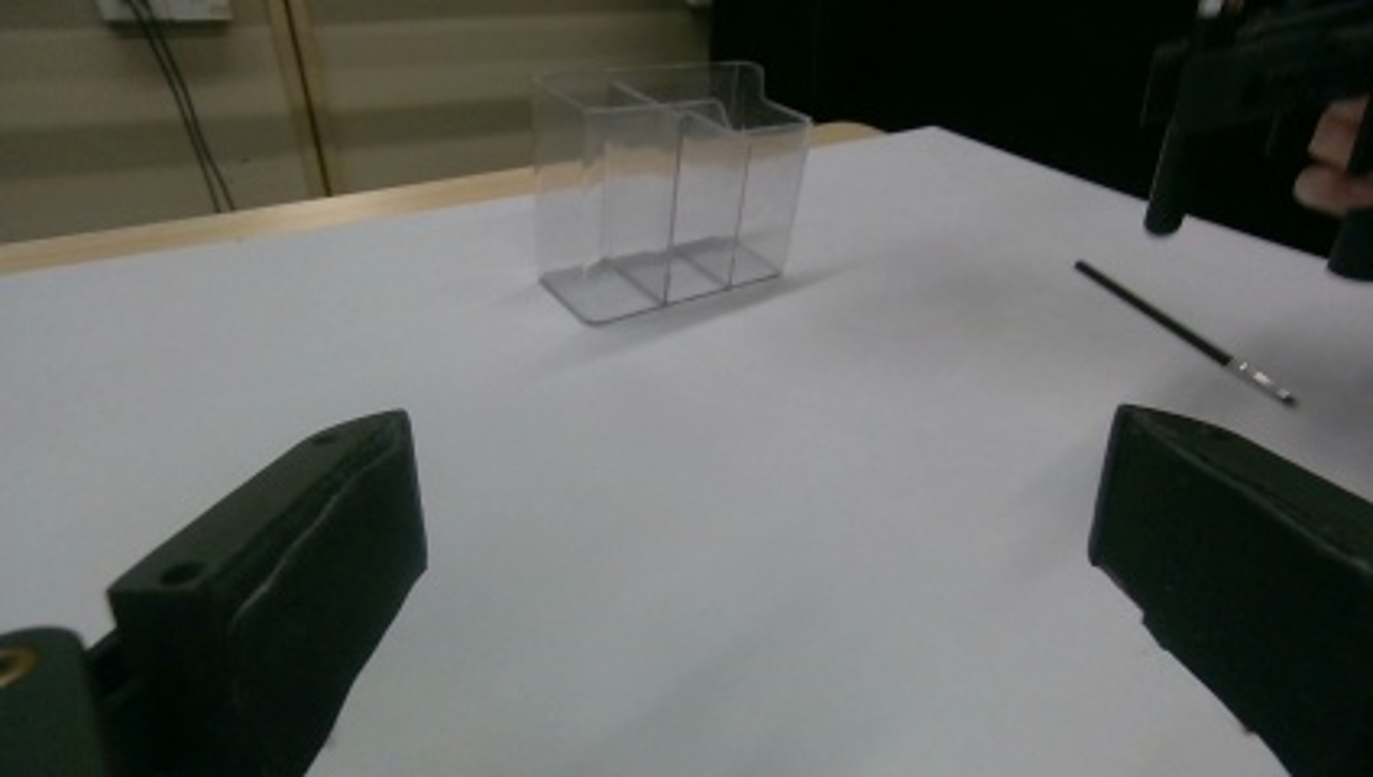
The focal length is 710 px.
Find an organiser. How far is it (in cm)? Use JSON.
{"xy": [668, 153], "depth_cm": 30.3}
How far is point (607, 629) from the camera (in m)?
0.201
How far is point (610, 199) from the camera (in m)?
0.299
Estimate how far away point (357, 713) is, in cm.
17.5
